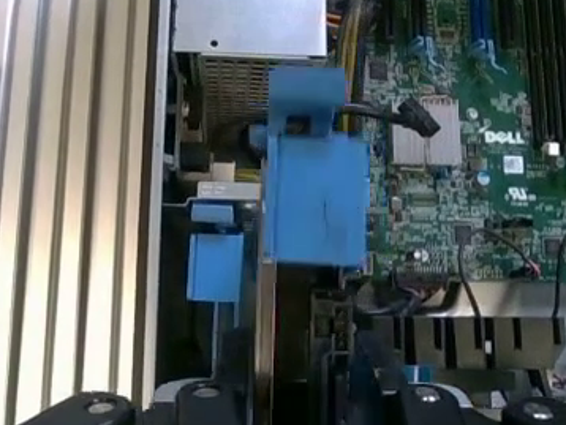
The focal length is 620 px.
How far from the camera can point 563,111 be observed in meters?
0.417

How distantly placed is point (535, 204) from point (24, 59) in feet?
1.159

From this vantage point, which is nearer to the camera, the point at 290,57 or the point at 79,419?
the point at 79,419

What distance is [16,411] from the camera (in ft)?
1.244

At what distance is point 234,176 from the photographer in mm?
310

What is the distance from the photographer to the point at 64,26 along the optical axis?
0.416 meters

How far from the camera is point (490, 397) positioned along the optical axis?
1.025 feet

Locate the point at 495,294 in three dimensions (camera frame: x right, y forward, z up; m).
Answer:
(0.135, 0.403, -0.052)

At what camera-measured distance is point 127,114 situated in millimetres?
410

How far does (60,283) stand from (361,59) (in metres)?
0.231

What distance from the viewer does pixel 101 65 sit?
0.414m

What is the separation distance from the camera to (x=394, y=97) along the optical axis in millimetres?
411

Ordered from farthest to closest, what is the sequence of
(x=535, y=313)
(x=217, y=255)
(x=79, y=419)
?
(x=535, y=313), (x=217, y=255), (x=79, y=419)

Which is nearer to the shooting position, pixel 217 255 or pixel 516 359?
pixel 217 255

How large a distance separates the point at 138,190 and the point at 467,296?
8.68 inches

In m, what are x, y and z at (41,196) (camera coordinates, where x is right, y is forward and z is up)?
(-0.157, 0.398, 0.010)

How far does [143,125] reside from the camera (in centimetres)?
41.0

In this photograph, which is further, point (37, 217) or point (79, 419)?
point (37, 217)

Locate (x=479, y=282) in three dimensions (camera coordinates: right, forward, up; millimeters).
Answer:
(125, 402, -44)

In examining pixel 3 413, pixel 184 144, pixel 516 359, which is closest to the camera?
pixel 184 144

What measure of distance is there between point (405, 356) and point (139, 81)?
0.806 ft

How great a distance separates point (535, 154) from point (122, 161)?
0.273 m

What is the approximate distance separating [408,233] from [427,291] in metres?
0.038
